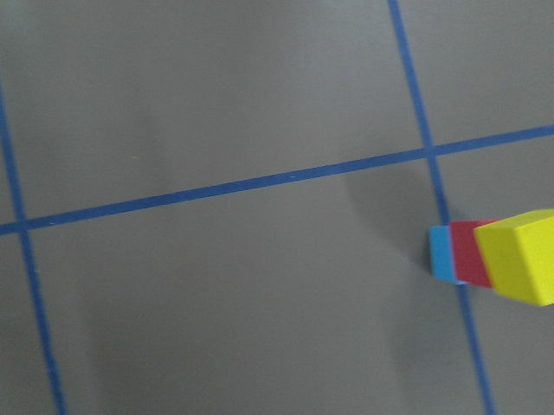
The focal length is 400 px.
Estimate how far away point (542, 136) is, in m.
0.392
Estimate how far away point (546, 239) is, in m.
0.234
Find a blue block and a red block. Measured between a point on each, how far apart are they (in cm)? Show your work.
Blue block: at (439, 233), depth ≈ 36.1 cm
Red block: at (468, 261), depth ≈ 30.4 cm
Offset across the image ≈ 1.7 cm
Depth offset = 36.1 - 30.4 = 5.7 cm
Straight-line distance = √(offset across the image² + depth offset²) = √(1.7² + 5.7²) = 5.9 cm
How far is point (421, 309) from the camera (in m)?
0.387
